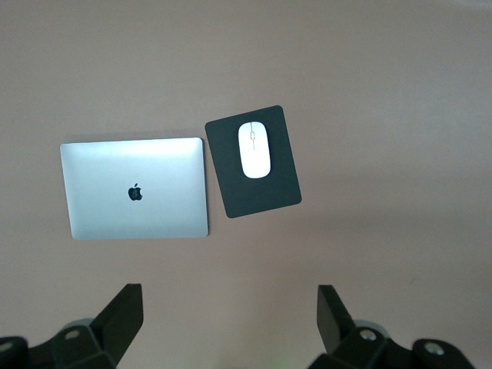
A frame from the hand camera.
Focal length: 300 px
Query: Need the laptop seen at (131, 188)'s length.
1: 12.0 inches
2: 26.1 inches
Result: 1
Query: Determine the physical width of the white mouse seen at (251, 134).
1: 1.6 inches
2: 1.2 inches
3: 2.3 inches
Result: 3
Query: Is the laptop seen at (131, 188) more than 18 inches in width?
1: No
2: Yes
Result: 1
